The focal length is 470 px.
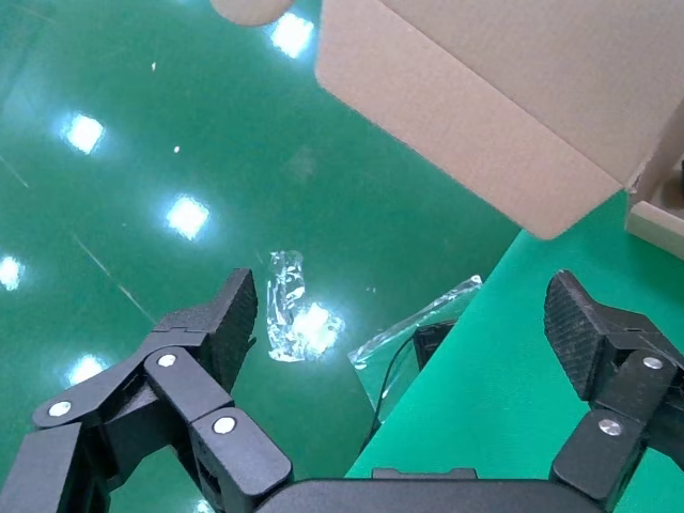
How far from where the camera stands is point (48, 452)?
83mm

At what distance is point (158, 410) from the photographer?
4.01 inches

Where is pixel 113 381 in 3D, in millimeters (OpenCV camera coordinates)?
(-49, 27, 102)

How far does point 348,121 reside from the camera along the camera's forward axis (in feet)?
1.12

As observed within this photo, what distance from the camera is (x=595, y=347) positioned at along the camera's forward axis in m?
0.12

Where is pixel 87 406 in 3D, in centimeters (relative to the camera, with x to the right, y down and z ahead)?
(-5.0, 3.0, 9.5)

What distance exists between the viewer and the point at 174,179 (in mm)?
387

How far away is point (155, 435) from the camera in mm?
104

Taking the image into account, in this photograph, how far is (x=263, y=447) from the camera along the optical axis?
0.08 meters

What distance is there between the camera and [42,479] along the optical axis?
77mm

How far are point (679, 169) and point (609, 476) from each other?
9.18 inches

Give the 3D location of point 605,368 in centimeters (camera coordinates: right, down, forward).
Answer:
(6.7, 2.8, 11.3)

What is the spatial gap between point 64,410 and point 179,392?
22 mm

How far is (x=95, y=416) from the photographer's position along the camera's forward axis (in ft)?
0.31
